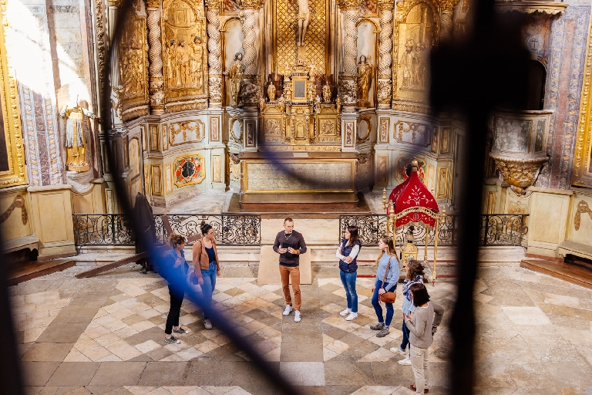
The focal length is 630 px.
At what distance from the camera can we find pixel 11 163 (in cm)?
1151

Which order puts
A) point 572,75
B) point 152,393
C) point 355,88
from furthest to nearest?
point 355,88
point 572,75
point 152,393

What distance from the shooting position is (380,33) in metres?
17.1

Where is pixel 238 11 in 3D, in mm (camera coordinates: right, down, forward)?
(-1539, -4994, 16992)

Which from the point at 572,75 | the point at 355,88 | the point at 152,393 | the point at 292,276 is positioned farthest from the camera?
the point at 355,88

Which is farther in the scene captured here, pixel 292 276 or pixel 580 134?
pixel 580 134

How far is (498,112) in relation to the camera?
0.93 metres

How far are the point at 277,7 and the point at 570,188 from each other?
923 cm

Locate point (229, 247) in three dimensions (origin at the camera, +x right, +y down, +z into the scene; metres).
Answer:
(-1.32, 0.99, 12.56)

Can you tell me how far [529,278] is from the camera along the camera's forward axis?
11.4m

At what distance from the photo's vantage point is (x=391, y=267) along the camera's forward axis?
828 centimetres

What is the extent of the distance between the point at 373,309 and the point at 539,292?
3093 mm

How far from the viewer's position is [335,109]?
17334 mm

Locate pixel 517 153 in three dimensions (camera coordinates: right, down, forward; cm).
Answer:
(410, -81, 1163)

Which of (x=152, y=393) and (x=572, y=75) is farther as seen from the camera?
(x=572, y=75)

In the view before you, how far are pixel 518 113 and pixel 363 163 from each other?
1683 cm

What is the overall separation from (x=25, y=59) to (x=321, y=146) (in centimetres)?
809

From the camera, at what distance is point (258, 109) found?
641 inches

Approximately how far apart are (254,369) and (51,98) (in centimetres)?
1181

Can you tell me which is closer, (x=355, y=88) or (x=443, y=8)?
(x=443, y=8)

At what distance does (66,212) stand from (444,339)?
472 inches

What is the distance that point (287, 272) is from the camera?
923 cm

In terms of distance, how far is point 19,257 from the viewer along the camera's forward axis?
11.4 metres
